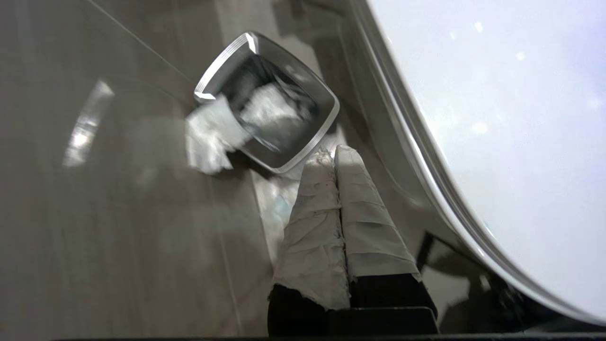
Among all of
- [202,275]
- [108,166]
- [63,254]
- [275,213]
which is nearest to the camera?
[63,254]

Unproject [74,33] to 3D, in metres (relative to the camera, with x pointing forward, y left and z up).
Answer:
(0.313, 0.234, 0.145)

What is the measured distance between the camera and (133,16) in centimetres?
44.0

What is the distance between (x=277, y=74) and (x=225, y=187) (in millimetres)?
242

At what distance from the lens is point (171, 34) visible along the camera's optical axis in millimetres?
537

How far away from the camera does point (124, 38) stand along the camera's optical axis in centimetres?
39.9

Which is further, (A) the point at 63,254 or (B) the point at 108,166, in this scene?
(B) the point at 108,166

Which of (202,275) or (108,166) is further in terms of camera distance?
(202,275)

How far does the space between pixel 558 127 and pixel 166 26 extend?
1.927ft

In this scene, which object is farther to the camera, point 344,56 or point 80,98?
point 344,56

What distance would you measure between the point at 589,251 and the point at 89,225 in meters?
0.480

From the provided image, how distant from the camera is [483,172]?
32.9cm

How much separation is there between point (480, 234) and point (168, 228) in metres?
0.367

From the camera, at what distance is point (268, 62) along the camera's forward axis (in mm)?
561

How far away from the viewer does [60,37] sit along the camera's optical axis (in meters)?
0.293

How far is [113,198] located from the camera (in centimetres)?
30.9

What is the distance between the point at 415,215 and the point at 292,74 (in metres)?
0.449

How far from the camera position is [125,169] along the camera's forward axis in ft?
1.103

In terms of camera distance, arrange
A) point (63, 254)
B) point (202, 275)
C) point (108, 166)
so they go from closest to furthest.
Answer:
point (63, 254) < point (108, 166) < point (202, 275)

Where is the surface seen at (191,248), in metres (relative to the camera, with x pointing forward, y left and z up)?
(0.426, 0.154, -0.102)

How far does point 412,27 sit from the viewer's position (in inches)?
13.87

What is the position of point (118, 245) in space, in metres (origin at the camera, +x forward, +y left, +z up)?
(0.299, 0.180, -0.069)

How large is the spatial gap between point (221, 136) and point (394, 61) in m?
0.304
